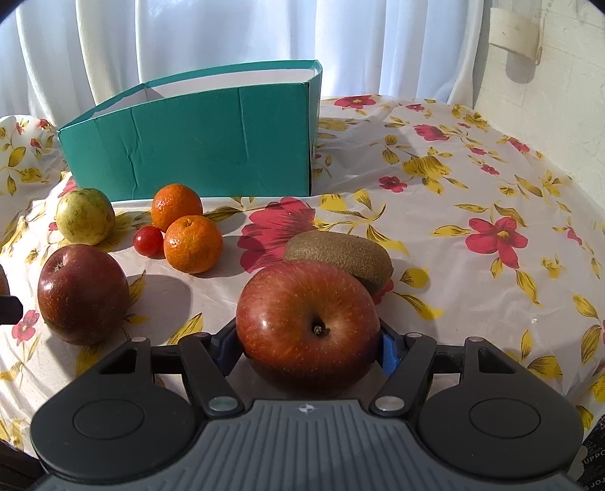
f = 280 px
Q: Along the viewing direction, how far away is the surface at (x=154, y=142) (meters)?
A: 0.217
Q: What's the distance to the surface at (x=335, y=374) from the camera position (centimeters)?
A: 9.7
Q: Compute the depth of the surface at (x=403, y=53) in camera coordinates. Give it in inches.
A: 17.6
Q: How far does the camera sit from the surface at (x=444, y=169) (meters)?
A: 0.316
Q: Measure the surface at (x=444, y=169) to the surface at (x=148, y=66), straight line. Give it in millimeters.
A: 544
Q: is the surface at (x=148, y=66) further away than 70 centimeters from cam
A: no
